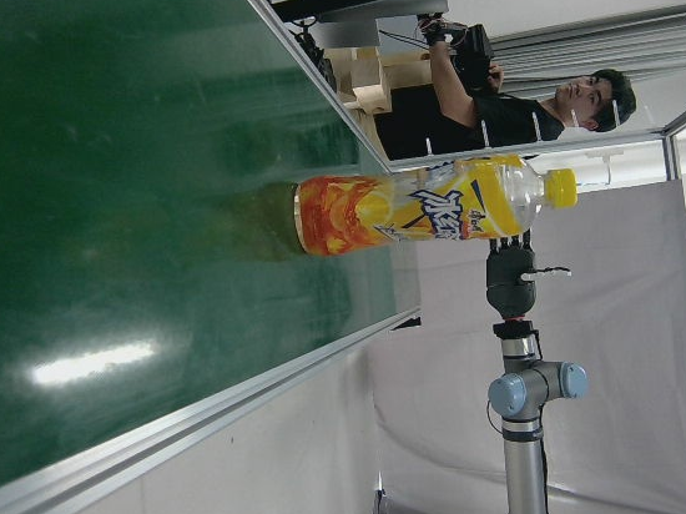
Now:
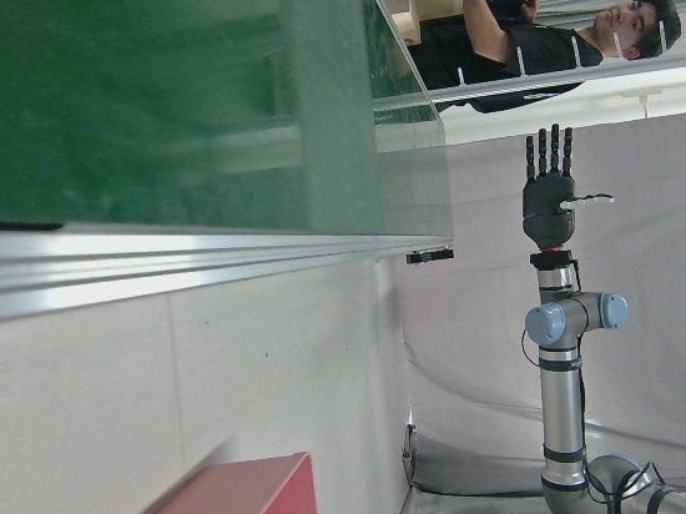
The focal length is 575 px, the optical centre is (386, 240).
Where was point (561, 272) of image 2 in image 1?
[524, 341]
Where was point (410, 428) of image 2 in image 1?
[380, 494]
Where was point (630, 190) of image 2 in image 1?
[590, 257]
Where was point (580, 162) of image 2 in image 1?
[542, 233]
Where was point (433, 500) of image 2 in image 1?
out of view
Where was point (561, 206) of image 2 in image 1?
[522, 278]
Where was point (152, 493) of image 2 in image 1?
out of view
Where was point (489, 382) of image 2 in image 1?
[458, 446]
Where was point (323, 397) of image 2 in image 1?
[288, 475]
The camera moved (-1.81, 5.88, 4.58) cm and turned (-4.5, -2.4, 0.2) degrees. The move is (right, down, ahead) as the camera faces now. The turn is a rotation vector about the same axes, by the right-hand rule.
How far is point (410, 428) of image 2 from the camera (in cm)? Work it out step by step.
Same point in image 1: (380, 494)
Lens distortion: small
Without the rotation = (380, 494) rotated by (4.5, 2.4, -0.2) degrees = (405, 442)
Shift in y = 442 - 428 = 14 px
Pixels from centre = 442 - 240 = 202 px
Depth = (focal length * move down - pixels from centre * move ahead) / shift = (575 * 5.88 - 202 * 4.58) / 14 = (3381 - 925.16) / 14 = 2455.84 / 14 = 175.4 cm
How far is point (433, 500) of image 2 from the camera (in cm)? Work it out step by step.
Same point in image 1: out of view, so can't triangulate
Estimated depth ≈ 164.9 cm
